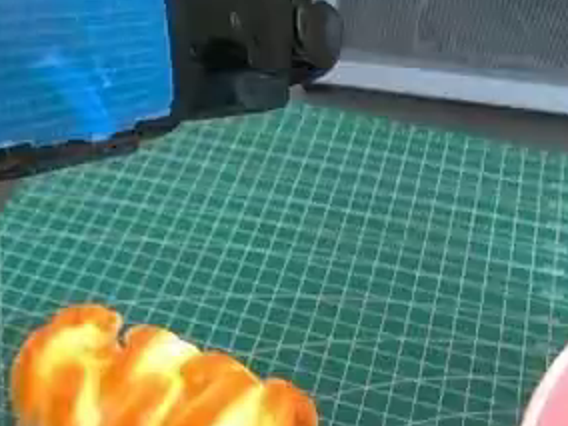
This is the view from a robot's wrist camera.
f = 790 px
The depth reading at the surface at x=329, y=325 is thirty-four centimetres.
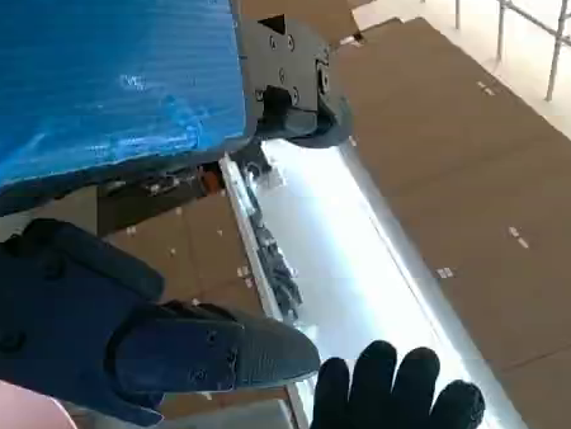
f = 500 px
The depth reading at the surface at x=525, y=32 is three hundred thirty-seven centimetres.
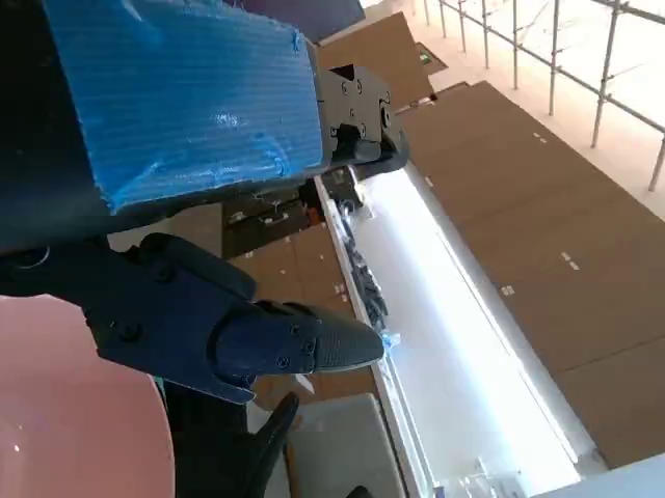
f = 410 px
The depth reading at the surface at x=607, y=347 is one hundred seventy-three centimetres.
